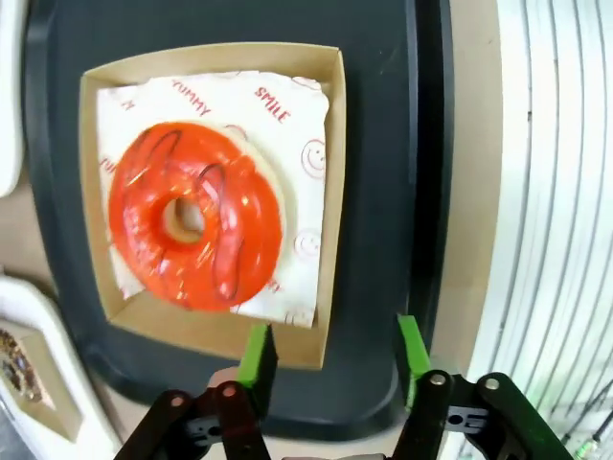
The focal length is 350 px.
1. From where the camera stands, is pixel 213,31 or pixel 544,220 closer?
pixel 213,31
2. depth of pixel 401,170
6.2 inches
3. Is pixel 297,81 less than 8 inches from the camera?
yes
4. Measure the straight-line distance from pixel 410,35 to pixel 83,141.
6.6 inches
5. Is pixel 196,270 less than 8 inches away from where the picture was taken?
yes
